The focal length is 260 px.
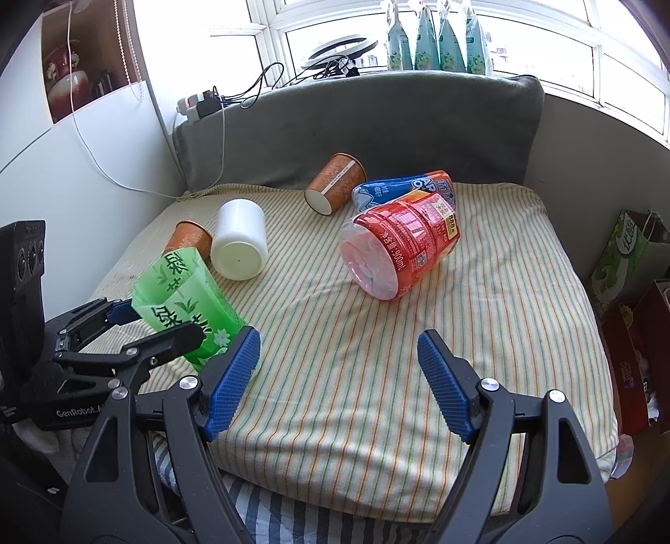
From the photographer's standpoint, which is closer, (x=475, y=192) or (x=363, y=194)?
(x=363, y=194)

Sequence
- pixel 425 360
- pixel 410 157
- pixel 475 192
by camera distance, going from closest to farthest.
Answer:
pixel 425 360 → pixel 475 192 → pixel 410 157

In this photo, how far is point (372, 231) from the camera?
0.20 meters

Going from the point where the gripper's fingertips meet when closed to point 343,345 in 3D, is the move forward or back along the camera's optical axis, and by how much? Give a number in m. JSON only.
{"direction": "forward", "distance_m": 0.086}

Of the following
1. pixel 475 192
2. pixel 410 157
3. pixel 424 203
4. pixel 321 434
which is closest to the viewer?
pixel 321 434

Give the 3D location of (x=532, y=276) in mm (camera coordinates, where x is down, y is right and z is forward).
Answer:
(13, 209, 219)

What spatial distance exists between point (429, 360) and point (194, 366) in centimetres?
16.8

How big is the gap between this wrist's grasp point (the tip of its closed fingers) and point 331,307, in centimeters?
12.1

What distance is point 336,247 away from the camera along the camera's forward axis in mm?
323

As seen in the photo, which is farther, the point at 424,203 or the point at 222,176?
the point at 222,176

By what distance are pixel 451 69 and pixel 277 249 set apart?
1.759ft

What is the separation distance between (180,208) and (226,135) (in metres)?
0.21

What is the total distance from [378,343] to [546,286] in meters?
0.19

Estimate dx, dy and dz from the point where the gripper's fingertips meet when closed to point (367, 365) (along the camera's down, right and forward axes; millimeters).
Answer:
(45, 23, 68)

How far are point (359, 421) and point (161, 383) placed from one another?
207mm

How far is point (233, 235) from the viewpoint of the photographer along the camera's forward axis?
0.27 meters

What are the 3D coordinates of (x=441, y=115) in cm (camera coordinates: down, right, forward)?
(-24.7, 17.4, 35.0)

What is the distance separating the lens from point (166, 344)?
0.374ft

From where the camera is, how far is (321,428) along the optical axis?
0.534ft

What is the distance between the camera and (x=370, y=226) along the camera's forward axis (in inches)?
7.83

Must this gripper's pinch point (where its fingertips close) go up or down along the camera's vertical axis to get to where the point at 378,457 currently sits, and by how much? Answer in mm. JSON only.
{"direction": "down", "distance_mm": 93}

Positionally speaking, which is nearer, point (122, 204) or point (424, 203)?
point (424, 203)

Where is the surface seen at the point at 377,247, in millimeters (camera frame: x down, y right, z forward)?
(-13, 31, 199)

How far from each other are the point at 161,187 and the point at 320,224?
0.54 meters

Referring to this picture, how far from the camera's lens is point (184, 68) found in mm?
515

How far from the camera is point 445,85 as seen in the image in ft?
1.03

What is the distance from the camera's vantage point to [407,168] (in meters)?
0.43
